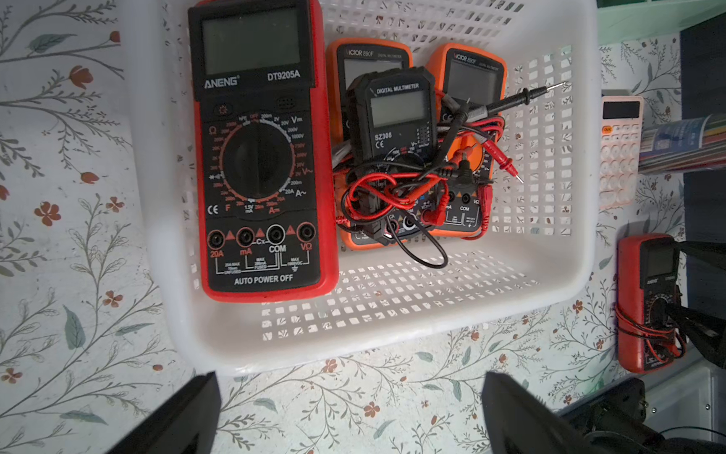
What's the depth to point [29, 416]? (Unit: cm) Approx. 21.3 cm.
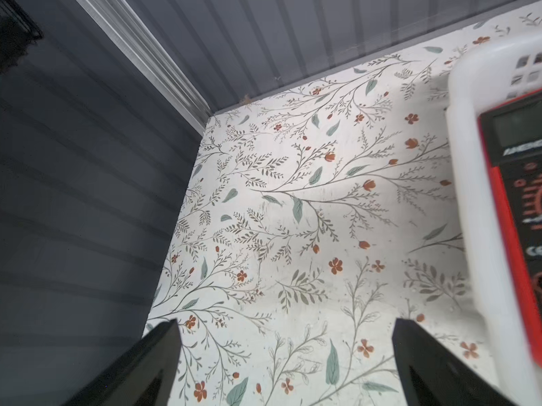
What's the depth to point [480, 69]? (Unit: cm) Approx. 17.9 cm.
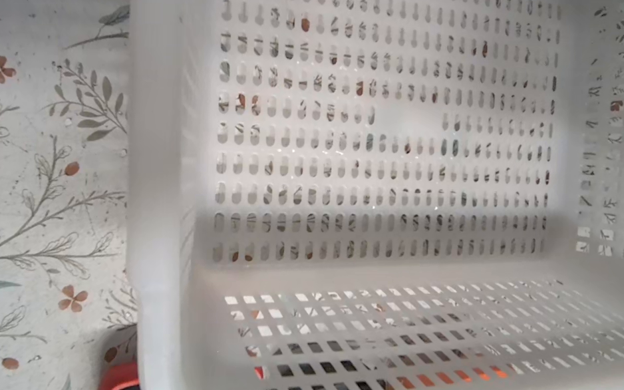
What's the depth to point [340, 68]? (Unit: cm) Approx. 28.1 cm.
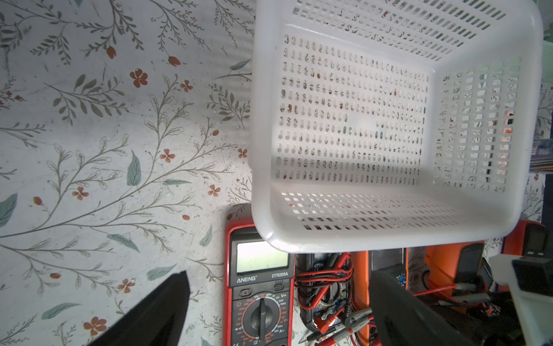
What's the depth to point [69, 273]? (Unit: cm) Approx. 19.6 cm.
